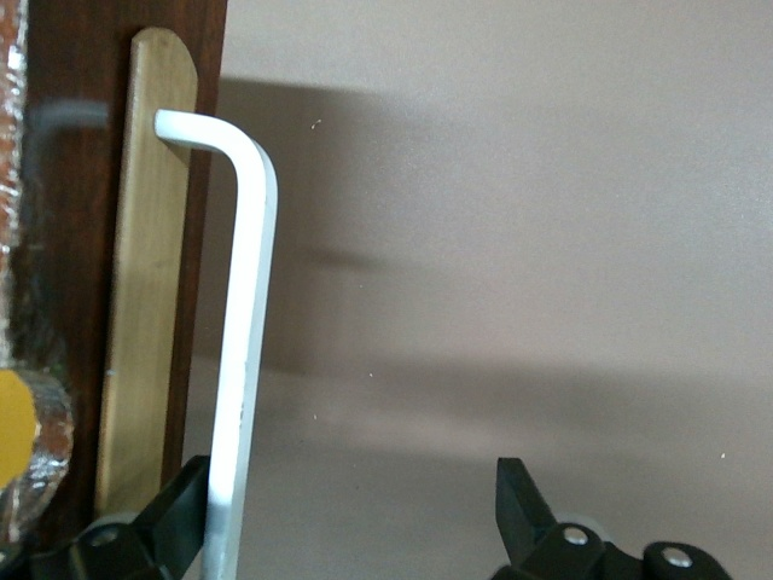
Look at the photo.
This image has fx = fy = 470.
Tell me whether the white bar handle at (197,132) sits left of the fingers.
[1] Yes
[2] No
[1]
